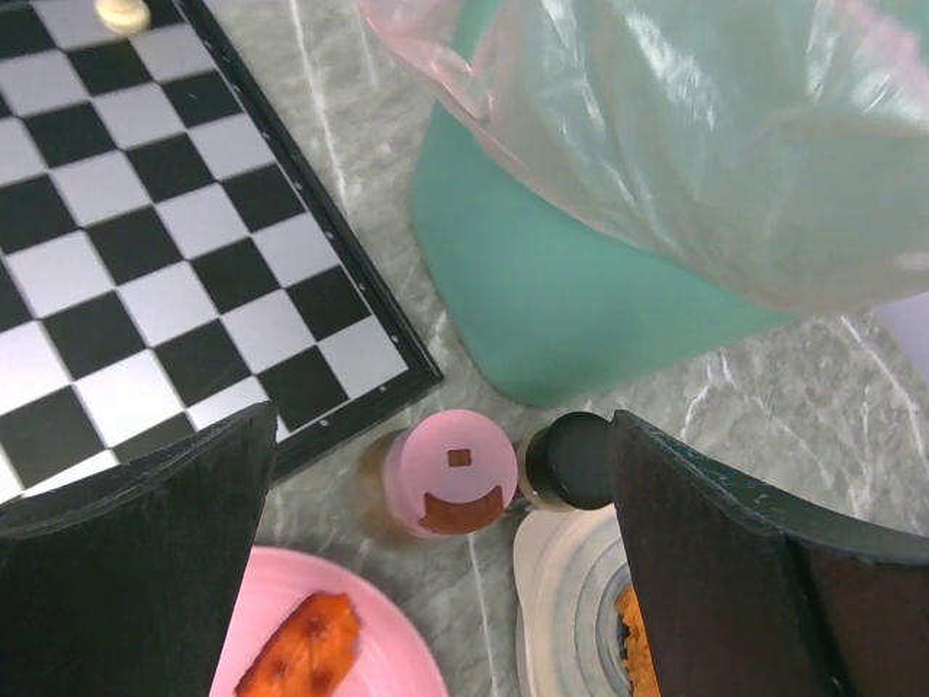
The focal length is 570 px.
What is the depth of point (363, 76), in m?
0.390
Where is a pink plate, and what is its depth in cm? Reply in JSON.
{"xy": [395, 667], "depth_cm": 27.1}
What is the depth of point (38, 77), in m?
0.300
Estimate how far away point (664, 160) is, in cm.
14.4
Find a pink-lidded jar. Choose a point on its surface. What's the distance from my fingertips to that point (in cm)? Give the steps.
Where the fingertips would meet: pixel (439, 420), depth ≈ 14.9 cm
Pink-lidded jar: pixel (437, 479), depth ≈ 21.1 cm
Ahead = object depth − fingertip depth = 21.1 − 14.9 = 6.2 cm
Right of the fingertips ≈ -0.3 cm
Down from the fingertips ≈ 3.0 cm
Straight-line distance = √(ahead² + right² + down²) = √(6.2² + (-0.3)² + 3.0²) = 6.9 cm
